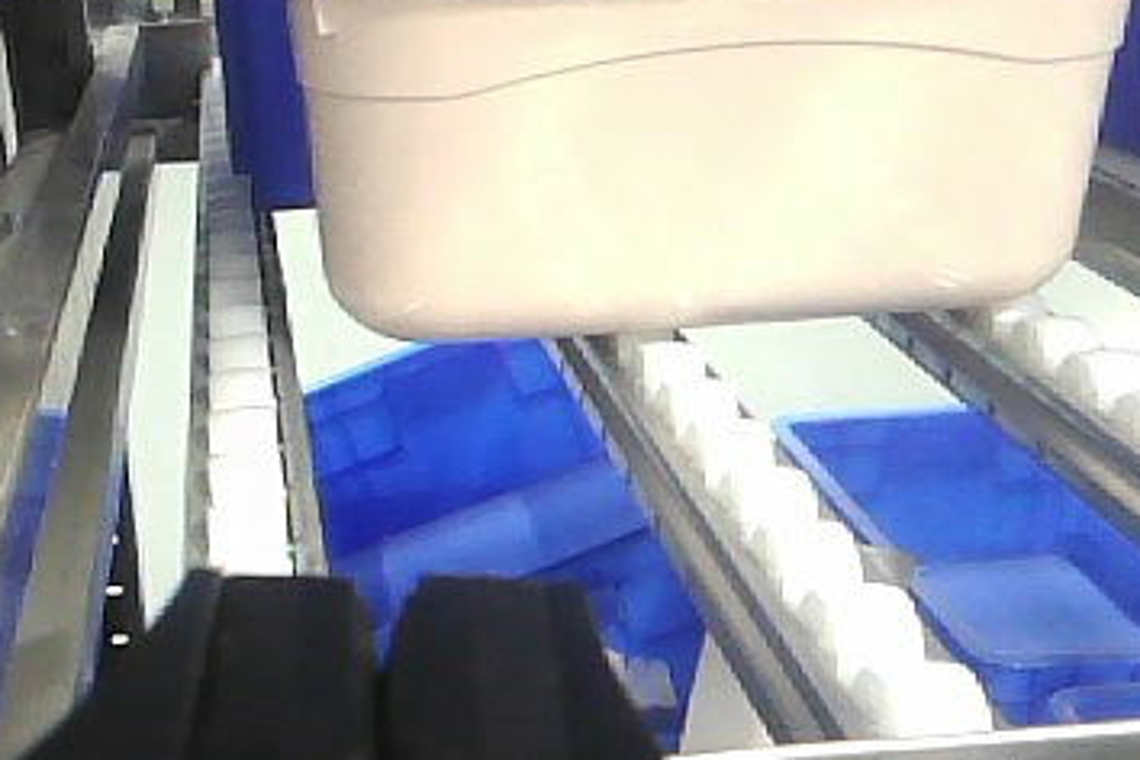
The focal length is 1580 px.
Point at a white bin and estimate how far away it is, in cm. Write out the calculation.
Location: (706, 111)
Opposite edges: (304, 103), (1119, 39)
Size in the image = sqrt((1119 - 304)^2 + (103 - 39)^2) = 818 px
True size: about 27.9 cm
Depth = focal length * true size / size in the image = 1580 * 27.9 / 818 = 53.9 cm
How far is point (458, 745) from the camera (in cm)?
9.1
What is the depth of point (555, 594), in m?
0.111
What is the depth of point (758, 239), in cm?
55.6
